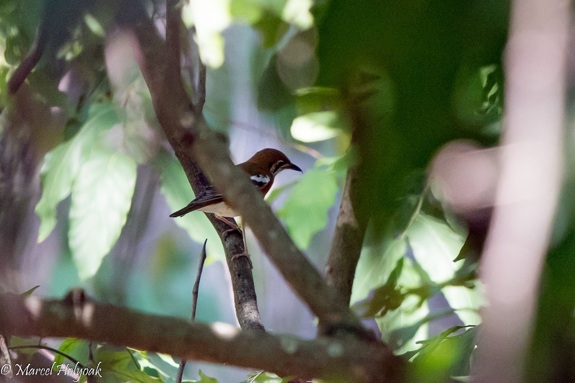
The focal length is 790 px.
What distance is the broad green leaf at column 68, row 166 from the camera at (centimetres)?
Approx. 93.1 centimetres.
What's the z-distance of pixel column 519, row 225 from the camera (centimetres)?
Approx. 43.3 centimetres.
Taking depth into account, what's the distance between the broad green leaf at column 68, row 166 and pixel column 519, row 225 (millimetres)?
Approx. 631 millimetres.
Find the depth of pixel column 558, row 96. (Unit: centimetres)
Approx. 43.5 centimetres.
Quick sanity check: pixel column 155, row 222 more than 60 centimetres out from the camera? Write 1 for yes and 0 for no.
1
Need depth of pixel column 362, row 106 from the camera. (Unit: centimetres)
Approx. 47.1 centimetres.
